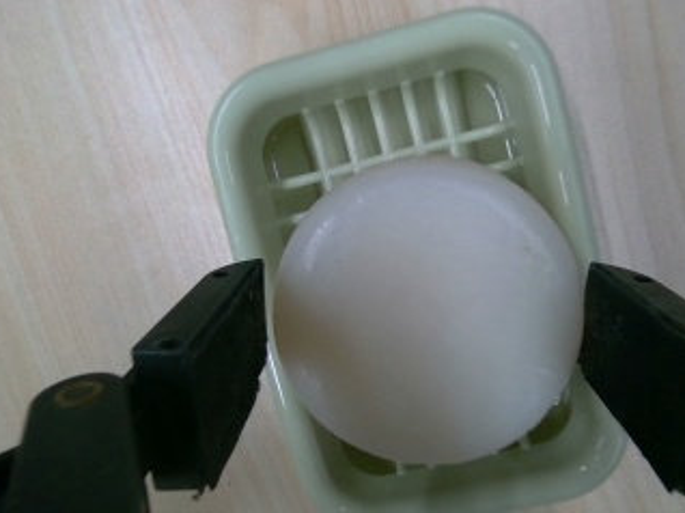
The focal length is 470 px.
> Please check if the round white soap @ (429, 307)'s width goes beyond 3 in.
Nope
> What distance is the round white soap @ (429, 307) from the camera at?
About 2.9 in
